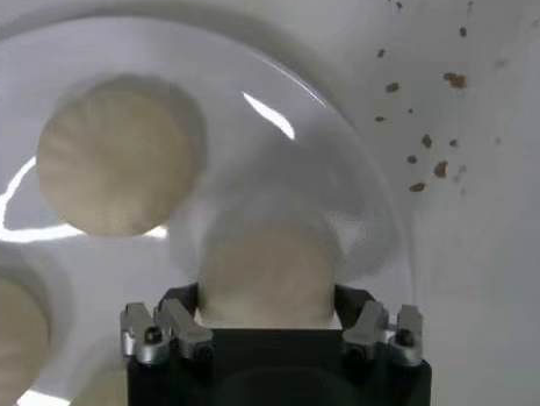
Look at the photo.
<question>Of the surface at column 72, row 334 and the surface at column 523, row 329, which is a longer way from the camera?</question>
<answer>the surface at column 523, row 329</answer>
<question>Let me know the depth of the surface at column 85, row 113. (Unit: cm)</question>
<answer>around 19.8 cm</answer>
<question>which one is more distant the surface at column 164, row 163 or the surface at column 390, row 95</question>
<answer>the surface at column 390, row 95</answer>
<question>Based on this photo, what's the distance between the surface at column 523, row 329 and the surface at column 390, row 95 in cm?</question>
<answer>around 18.3 cm</answer>
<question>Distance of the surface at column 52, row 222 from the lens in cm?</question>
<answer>around 22.0 cm</answer>
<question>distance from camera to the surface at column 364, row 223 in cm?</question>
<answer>around 23.5 cm</answer>
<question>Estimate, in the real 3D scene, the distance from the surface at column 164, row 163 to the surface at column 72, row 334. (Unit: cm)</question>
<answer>around 12.3 cm</answer>
